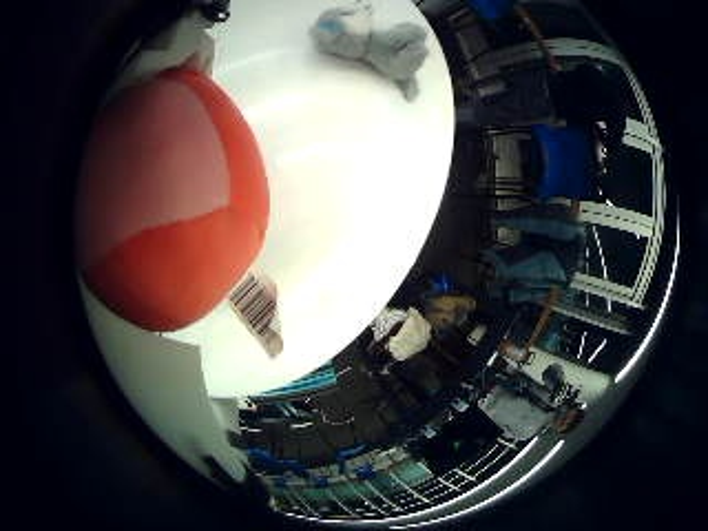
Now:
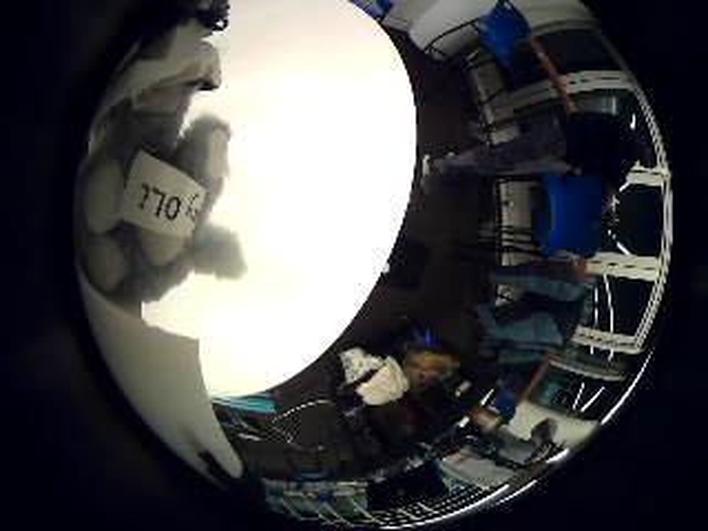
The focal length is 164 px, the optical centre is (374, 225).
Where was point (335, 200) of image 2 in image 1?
[406, 124]
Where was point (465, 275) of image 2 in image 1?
[466, 225]
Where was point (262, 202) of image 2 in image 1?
[343, 122]
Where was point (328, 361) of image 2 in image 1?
hidden
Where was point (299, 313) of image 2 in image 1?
[386, 236]
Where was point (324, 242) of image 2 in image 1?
[402, 161]
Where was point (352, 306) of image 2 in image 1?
[426, 224]
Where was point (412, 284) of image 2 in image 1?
hidden
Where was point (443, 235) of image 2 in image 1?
hidden
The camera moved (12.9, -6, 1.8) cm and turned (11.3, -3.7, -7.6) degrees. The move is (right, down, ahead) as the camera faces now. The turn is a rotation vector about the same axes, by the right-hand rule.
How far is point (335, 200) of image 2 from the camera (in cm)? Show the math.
In image 1: (406, 124)
Lens distortion: too large to triangulate
Depth by eye ≈ 21.6 cm
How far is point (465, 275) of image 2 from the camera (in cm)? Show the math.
In image 1: (466, 225)
Lens distortion: too large to triangulate
Depth by eye ≈ 145.1 cm
